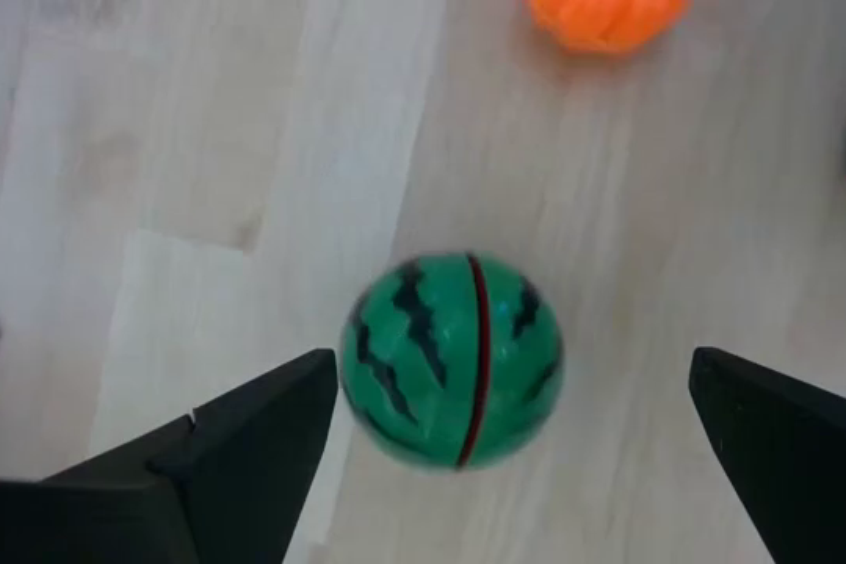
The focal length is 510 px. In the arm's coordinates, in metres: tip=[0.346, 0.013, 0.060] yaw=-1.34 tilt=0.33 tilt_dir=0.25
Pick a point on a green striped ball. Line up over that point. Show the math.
Green striped ball: pixel (456, 361)
Going straight down, the gripper lands at: (515, 366)
Gap right in the image ≈ -0.014 m
Gap up in the image ≈ 0.002 m
Image right, in the arm's axes = (cos(yaw), sin(yaw)) = (cos(-1.34), sin(-1.34)) = (0.229, -0.973)
Image up, in the arm's axes = (-sin(yaw), cos(yaw)) = (0.973, 0.229)
Move = gap right · image right + gap up · image up = -0.014 · (0.229, -0.973) + 0.002 · (0.973, 0.229) = (-0.001, 0.014) m
Target = tip + move = (0.346, 0.013) + (-0.001, 0.014) = (0.345, 0.027) m
Length of the move = √((-0.001)² + 0.014²) = 0.014 m
Lined up already (within 0.02 m)? 0.014 < 0.02, so yes
